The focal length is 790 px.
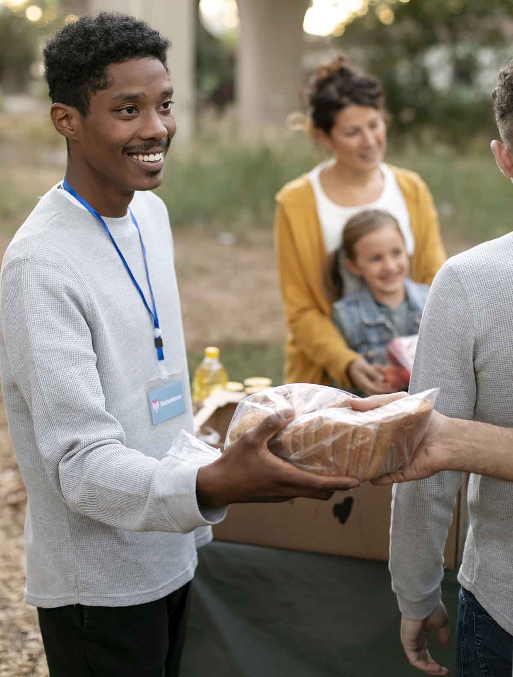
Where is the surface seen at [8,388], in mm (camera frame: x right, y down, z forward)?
(-540, 109, 1726)

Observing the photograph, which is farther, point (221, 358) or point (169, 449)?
point (221, 358)

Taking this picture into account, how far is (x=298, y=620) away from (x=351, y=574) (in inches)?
8.9

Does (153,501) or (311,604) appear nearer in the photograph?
(153,501)

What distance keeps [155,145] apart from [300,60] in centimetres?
1485

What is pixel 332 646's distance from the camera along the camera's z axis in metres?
2.50

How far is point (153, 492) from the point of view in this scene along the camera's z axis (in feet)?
4.74

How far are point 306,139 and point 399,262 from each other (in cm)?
874

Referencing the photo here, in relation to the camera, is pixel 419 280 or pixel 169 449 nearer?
pixel 169 449

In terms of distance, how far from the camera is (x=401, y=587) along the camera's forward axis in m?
1.78

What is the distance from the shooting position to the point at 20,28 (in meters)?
27.8

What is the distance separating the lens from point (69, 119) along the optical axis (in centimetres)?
174

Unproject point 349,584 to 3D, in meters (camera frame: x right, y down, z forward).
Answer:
(0.30, 0.80, 2.56)

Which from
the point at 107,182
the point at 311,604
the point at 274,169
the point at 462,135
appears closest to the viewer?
the point at 107,182

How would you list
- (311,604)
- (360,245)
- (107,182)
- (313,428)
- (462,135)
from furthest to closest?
(462,135) > (360,245) > (311,604) > (107,182) > (313,428)

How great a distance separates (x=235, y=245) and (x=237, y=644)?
8522 millimetres

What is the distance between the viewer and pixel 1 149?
13.8m

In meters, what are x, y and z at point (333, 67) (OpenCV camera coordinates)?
(0.35, -1.22, 3.56)

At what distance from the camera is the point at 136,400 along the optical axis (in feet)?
5.93

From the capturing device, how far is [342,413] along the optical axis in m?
1.43

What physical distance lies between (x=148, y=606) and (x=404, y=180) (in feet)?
7.65

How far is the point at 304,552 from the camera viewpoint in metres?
2.63

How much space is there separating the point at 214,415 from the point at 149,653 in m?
1.06
